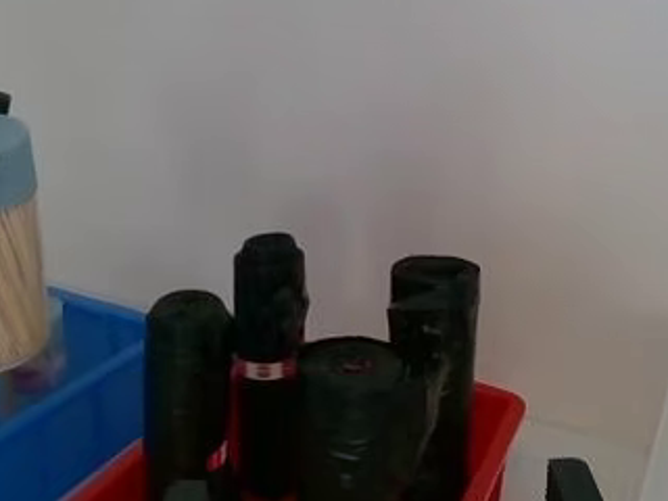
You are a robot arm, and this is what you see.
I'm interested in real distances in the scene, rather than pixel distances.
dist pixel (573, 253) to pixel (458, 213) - 83 mm
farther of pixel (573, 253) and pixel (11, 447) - pixel (573, 253)
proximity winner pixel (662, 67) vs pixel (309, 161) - pixel (662, 67)
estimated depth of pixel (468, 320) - 422 mm
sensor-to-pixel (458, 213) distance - 578 mm
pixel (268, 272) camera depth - 447 mm
